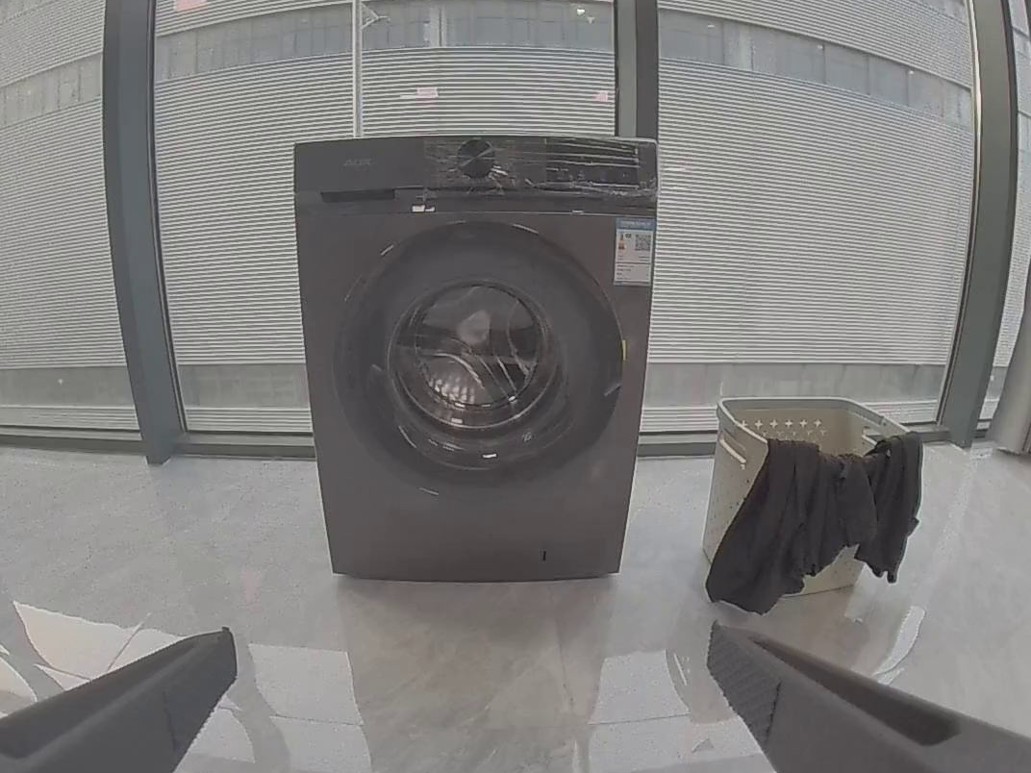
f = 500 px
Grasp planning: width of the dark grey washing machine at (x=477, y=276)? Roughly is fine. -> About 579 millimetres.
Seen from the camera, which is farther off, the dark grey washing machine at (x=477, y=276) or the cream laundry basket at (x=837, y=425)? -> The cream laundry basket.
